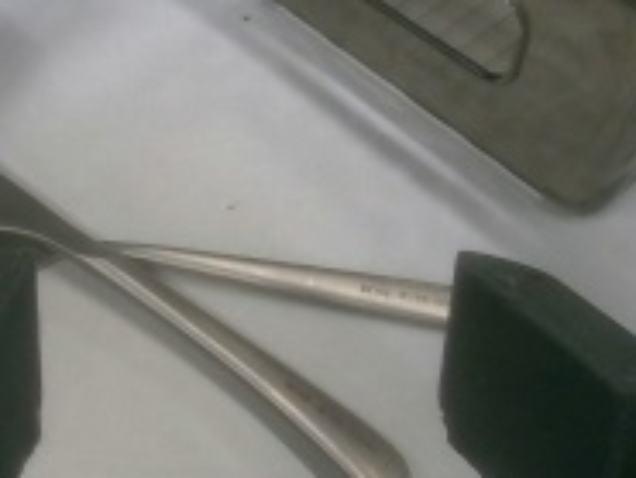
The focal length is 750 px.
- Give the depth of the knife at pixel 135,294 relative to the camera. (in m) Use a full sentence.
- The range from the camera to the knife at pixel 135,294 is 0.215m.
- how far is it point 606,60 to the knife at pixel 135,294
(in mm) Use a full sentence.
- The 3D distance between point 606,60 and the knife at pixel 135,294 comes to 135mm.
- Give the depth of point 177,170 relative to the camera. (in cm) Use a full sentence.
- From where the picture was taken, point 177,170 is about 24.8cm away.
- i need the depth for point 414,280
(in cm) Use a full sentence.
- From the lens, point 414,280 is about 22.3cm away.
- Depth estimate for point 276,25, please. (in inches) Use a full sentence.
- Point 276,25 lies at roughly 11.1in from the camera.
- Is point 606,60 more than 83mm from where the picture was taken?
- yes
